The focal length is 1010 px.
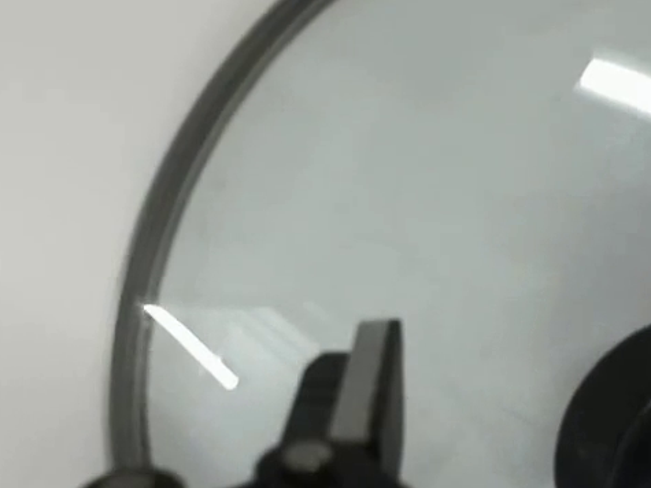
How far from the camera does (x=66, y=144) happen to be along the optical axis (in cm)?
23.2

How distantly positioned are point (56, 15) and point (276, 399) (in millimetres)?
96

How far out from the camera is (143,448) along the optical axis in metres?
0.235

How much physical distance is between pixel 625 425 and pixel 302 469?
69 millimetres

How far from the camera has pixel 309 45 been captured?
8.57 inches

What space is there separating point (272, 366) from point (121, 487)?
0.116 metres

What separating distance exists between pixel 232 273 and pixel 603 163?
8.4 cm

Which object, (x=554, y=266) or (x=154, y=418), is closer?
(x=554, y=266)

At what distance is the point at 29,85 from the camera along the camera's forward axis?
0.763 ft

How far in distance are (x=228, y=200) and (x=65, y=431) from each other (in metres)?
0.066

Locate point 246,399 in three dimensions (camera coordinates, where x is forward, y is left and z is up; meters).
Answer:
(0.229, 0.017, -0.035)

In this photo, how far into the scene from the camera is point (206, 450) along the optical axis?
0.233 metres

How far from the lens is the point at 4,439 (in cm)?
24.3

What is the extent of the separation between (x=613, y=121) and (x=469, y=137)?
0.102 feet

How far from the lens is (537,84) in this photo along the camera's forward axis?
0.688 ft

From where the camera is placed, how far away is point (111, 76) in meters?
0.229

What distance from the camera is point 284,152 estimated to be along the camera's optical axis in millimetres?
221

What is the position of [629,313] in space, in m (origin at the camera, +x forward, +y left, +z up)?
(0.212, -0.066, -0.015)

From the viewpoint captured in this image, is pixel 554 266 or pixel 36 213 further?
pixel 36 213

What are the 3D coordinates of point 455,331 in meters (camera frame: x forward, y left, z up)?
(0.219, -0.029, -0.019)
